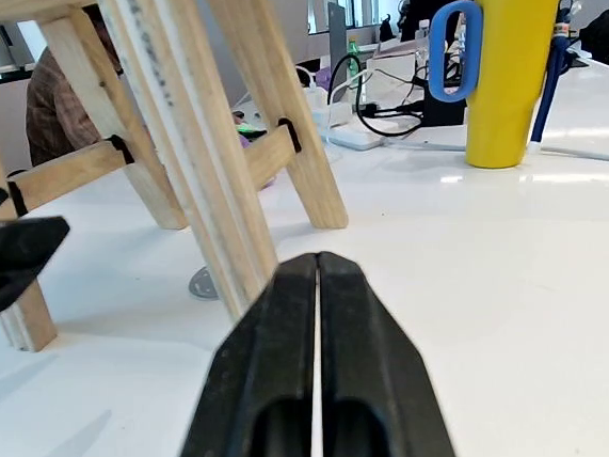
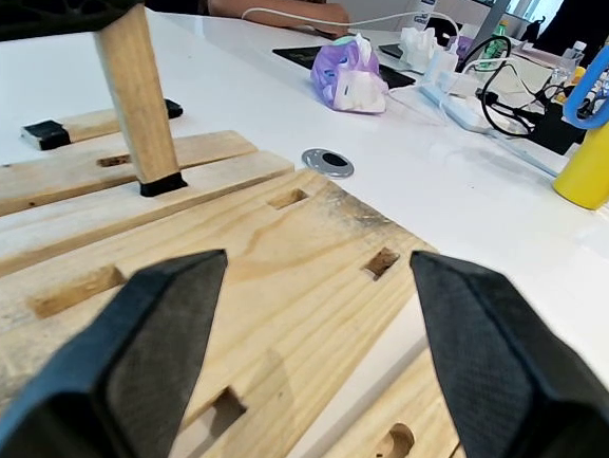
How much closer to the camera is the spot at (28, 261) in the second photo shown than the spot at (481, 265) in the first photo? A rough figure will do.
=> 0.10 metres
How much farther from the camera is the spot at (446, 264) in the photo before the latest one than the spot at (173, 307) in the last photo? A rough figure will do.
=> 0.19 metres
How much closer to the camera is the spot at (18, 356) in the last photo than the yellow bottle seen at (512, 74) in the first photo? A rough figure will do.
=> 0.24 metres
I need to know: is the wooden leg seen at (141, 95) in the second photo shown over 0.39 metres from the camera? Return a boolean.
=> false
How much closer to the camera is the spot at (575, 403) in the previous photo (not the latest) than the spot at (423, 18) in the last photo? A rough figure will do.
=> 1.01 metres
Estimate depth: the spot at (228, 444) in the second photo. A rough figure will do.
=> 0.11 metres
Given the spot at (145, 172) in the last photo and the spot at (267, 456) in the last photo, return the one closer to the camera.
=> the spot at (267, 456) in the last photo
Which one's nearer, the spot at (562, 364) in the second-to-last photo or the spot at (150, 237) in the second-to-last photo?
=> the spot at (562, 364) in the second-to-last photo
